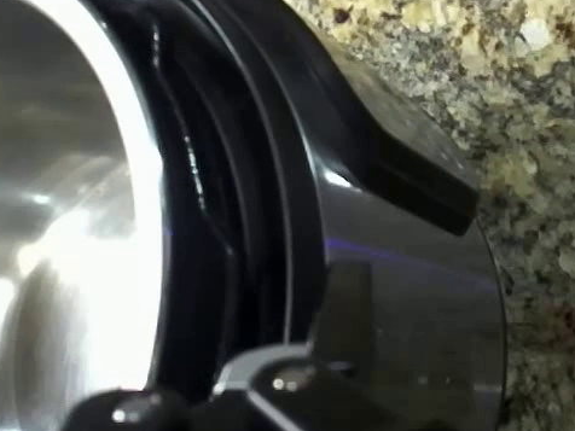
Is the steel electric pot at (242,135) or the surface at (573,426) the nearer one?
The steel electric pot at (242,135).
The surface at (82,205) is how far from the camera?
35.8 centimetres.
Depth comparison between the surface at (141,261) and the surface at (492,194): which is farther?
The surface at (492,194).
Please report the distance between the lens and the surface at (491,261).
33.3 centimetres.
How far is the surface at (541,1) from where the picture was taken?
39.3 centimetres.
So how far away from us is the surface at (498,176) in this picture?
38.7 centimetres.
